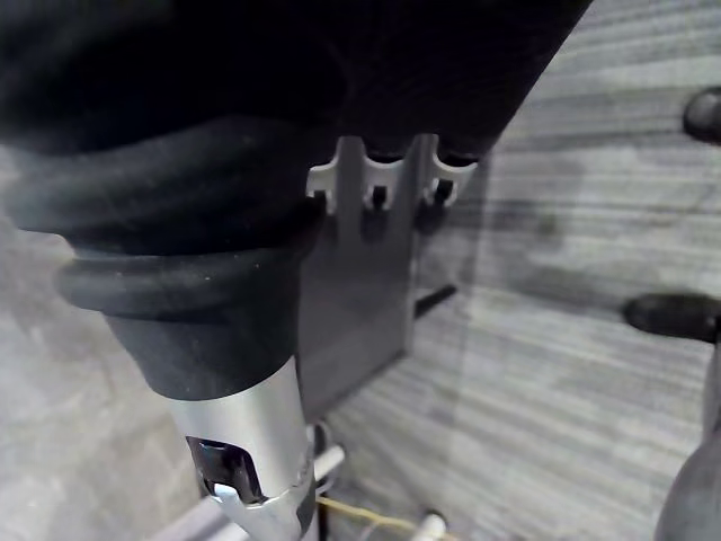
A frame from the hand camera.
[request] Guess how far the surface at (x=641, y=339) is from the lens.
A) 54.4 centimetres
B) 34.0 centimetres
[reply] A)
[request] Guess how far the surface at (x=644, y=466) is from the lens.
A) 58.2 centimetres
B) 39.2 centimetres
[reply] A)
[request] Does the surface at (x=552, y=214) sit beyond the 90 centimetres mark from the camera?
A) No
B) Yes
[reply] A)
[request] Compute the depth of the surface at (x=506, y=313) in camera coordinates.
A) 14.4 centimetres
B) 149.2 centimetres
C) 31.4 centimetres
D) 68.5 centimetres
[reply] D)
